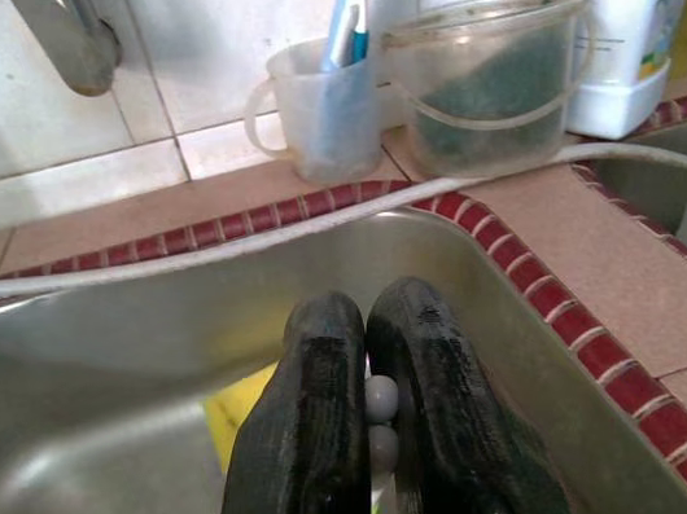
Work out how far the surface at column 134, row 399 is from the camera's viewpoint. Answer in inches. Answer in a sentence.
I'd estimate 15.2 in.
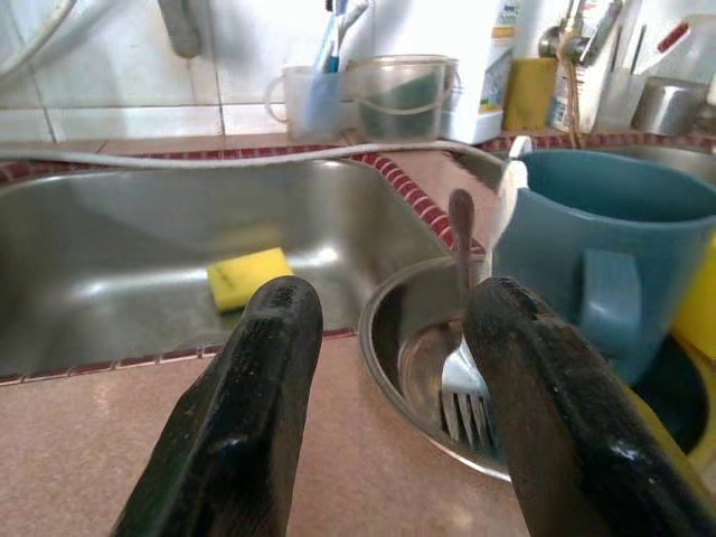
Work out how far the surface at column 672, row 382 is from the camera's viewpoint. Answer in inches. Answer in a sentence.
I'd estimate 7.1 in.
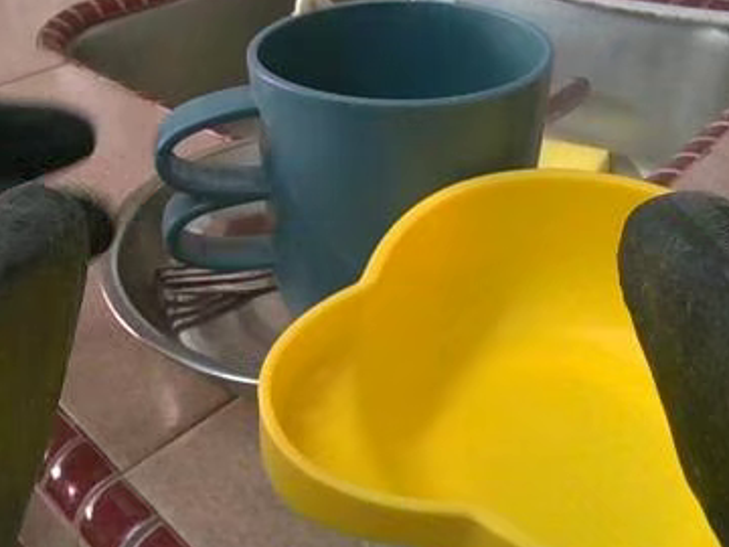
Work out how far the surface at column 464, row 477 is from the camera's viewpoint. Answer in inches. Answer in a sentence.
I'd estimate 7.6 in.
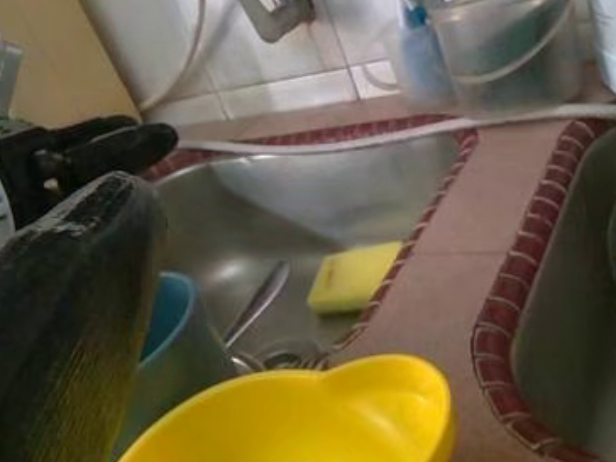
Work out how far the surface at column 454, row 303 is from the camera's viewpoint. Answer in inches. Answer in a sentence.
I'd estimate 14.5 in.
